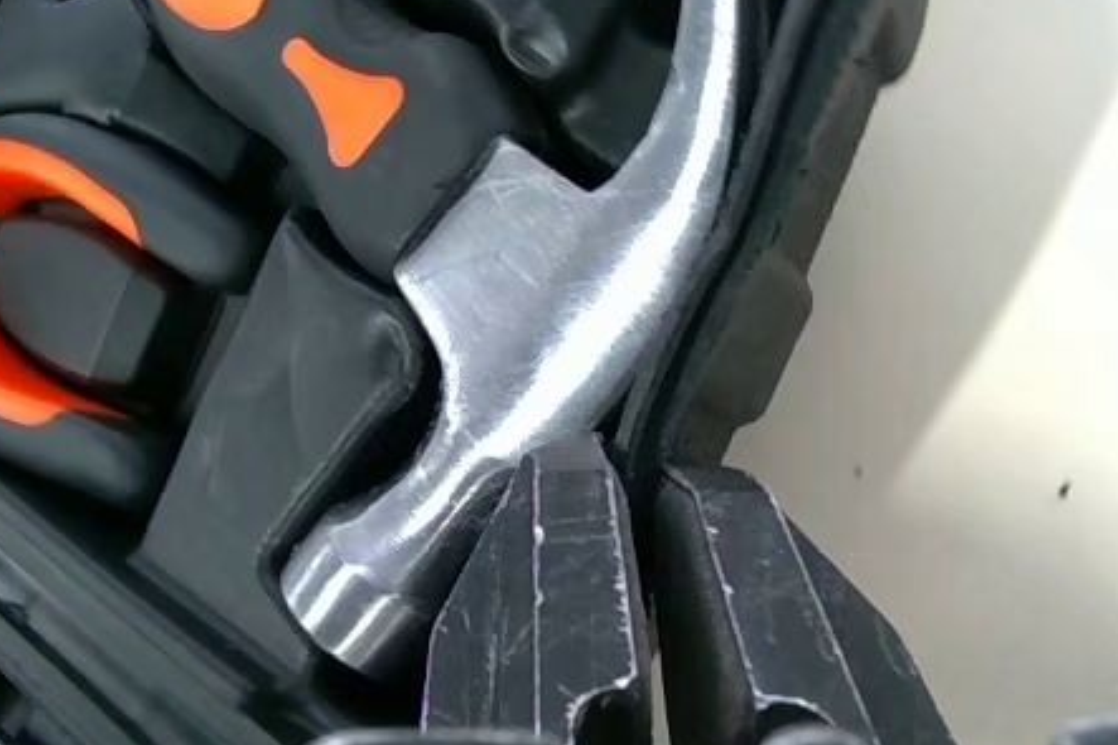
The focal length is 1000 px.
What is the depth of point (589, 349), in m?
0.105
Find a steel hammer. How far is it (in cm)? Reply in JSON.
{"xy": [521, 327], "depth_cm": 11.1}
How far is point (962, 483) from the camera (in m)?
0.121
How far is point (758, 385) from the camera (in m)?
0.110
